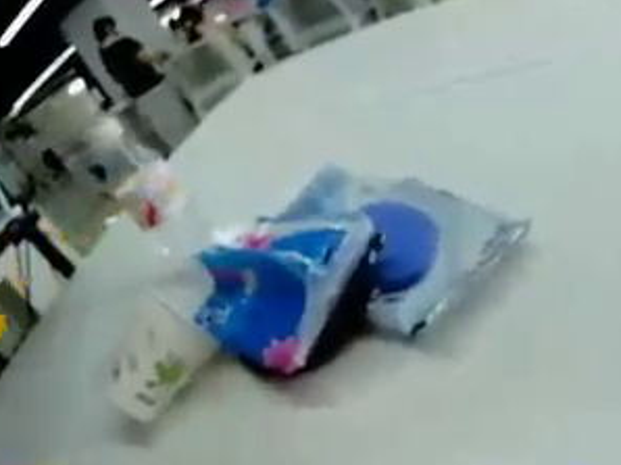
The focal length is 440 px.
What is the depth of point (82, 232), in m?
3.81
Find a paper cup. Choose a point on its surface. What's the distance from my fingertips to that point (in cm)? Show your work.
Where the fingertips would meet: at (293, 446), depth ≈ 12.8 cm
Paper cup: at (163, 351), depth ≈ 29.4 cm
Forward = object depth - fingertip depth = 29.4 - 12.8 = 16.6 cm
Right of the fingertips ≈ -7.5 cm
Down from the fingertips ≈ 0.3 cm
Total distance = √(forward² + right² + down²) = √(16.6² + (-7.5)² + 0.3²) = 18.2 cm
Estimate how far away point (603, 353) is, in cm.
16.7
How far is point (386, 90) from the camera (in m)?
0.57
